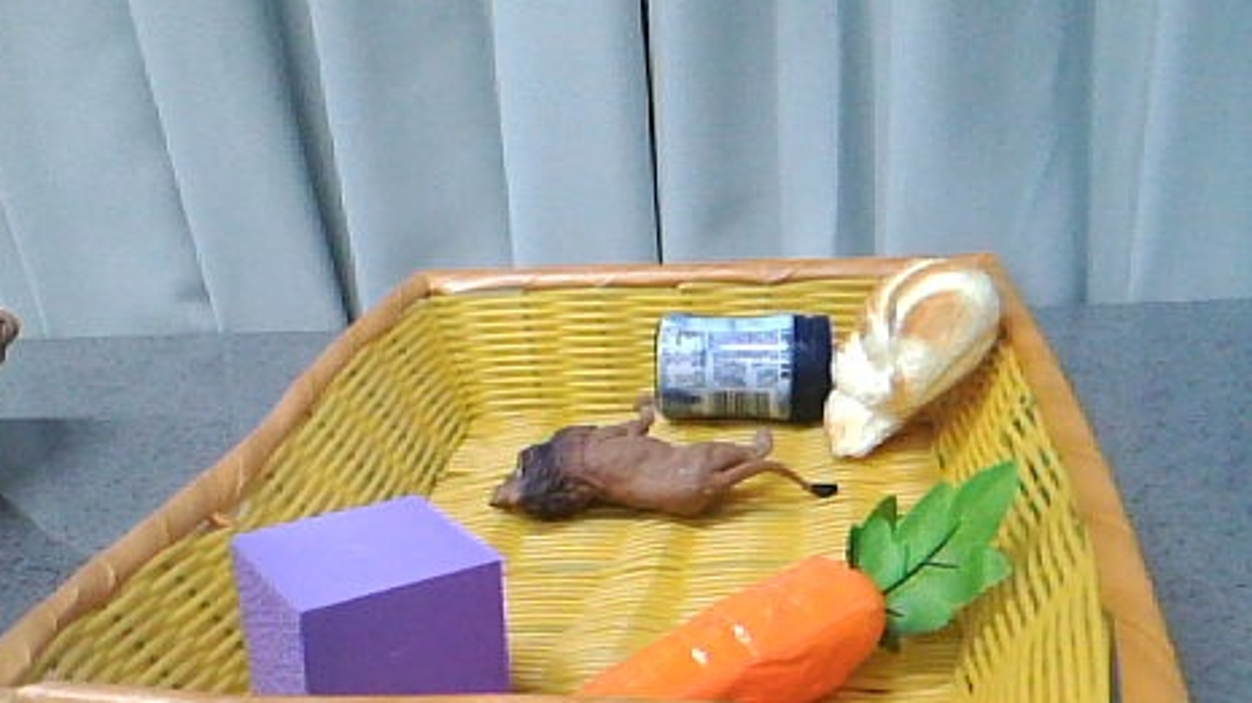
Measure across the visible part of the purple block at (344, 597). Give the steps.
Real size ≈ 7.3 cm
Endpoints: (240, 602), (501, 592)
Size in the image = sqrt((501 - 240)^2 + (602 - 592)^2) = 261 px
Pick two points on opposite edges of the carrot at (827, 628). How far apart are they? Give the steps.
Real size ≈ 3.6 cm
Endpoints: (790, 567), (853, 670)
Size in the image = sqrt((853 - 790)^2 + (670 - 567)^2) = 121 px
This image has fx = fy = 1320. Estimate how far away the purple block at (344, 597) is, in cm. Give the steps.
Distance from the camera = focal length * real size / size in the image = 1320 * 7.3 / 261 = 36.9 cm
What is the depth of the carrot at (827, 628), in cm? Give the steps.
Distance from the camera = focal length * real size / size in the image = 1320 * 3.6 / 121 = 39.3 cm
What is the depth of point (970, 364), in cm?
51.0
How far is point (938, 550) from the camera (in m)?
0.41
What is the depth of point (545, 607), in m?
0.48
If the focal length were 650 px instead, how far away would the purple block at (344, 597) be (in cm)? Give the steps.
Distance from the camera = focal length * real size / size in the image = 650 * 7.3 / 261 = 18.2 cm
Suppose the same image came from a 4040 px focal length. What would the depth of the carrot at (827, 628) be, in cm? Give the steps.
Distance from the camera = focal length * real size / size in the image = 4040 * 3.6 / 121 = 120.2 cm
